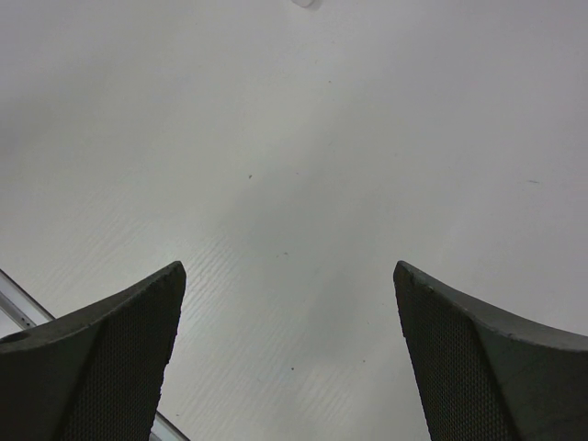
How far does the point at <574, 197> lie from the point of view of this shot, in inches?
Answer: About 13.7 inches
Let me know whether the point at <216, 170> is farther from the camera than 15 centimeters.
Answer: Yes
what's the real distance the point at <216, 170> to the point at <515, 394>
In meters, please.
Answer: About 0.314 meters
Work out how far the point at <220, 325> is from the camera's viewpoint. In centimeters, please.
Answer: About 30.5 centimeters
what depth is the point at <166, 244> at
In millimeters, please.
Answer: About 325 millimeters
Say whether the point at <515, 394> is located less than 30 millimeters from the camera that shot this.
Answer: No
